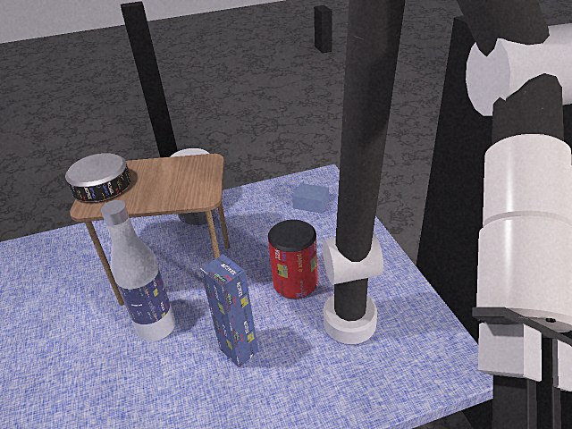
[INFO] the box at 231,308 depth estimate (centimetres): 58.7
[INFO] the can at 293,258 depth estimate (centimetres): 69.3
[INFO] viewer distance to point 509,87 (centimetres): 32.8
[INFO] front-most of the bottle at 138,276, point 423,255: bottle at 138,276
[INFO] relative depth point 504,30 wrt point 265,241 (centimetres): -53.8
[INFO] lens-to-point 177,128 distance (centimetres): 281.7
